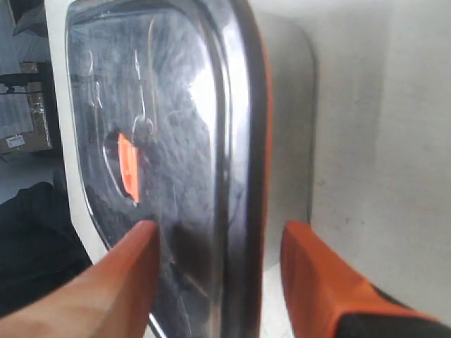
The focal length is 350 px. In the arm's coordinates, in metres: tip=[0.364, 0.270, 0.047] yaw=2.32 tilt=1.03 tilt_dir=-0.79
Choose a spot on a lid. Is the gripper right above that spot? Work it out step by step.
Lid: pixel (176, 105)
Going straight down, the gripper lands at: (355, 200)
Gap right in the image ≈ -0.019 m
Gap up in the image ≈ 0.047 m
Image right, in the arm's axes = (cos(yaw), sin(yaw)) = (cos(2.32), sin(2.32)) = (-0.681, 0.732)
Image up, in the arm's axes = (-sin(yaw), cos(yaw)) = (-0.732, -0.681)
Move = gap right × image right + gap up × image up = -0.019 × (-0.681, 0.732) + 0.047 × (-0.732, -0.681) = (-0.021, -0.046) m
New position = tip + move = (0.364, 0.270) + (-0.021, -0.046) = (0.343, 0.224) m
Distance to move = √((-0.021)² + (-0.046)²) = 0.051 m
Lined up (within 0.02 m)? 0.051 ≥ 0.02, so no
